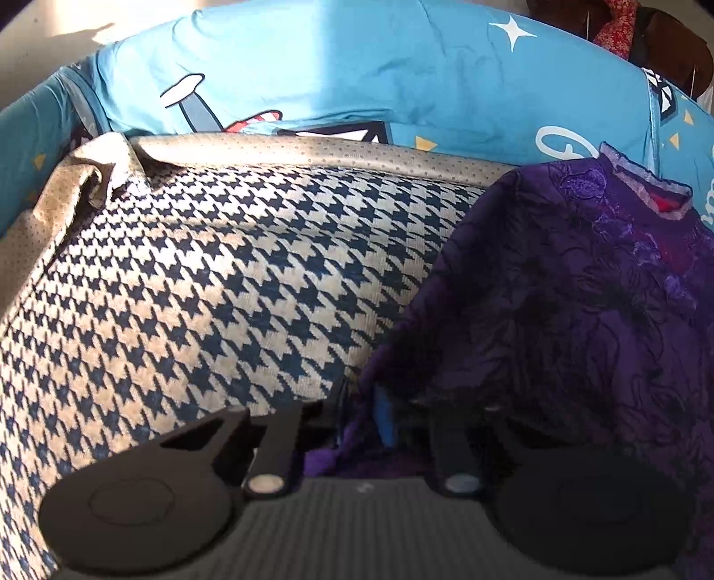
<question>Are the camera and the surface at <363, 175> separated by more than 500 mm?</question>
<answer>No.</answer>
<question>Does the surface at <554, 116> appear deeper in the image than the surface at <624, 299>?</question>
<answer>Yes.</answer>
<question>What is the depth value of the surface at <618, 209> in mm?</question>
<answer>Approx. 249 mm.</answer>
<question>How far from the camera would you say the surface at <516, 191> is in mm?</question>
<answer>Approx. 241 mm.</answer>
<question>distance the surface at <417, 241> and the surface at <618, 209>
Give it in mm.</question>
<answer>Approx. 223 mm.</answer>
